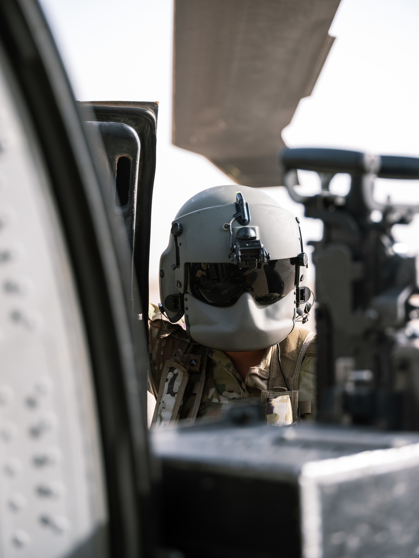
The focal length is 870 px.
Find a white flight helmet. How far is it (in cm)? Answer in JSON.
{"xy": [234, 269], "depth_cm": 154.0}
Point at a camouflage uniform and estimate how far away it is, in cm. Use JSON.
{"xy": [220, 380], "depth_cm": 165.2}
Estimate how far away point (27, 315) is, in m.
0.813
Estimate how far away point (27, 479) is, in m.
0.814
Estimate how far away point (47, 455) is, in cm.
81.5
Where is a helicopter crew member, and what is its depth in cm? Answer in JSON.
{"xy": [232, 311], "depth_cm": 154.5}
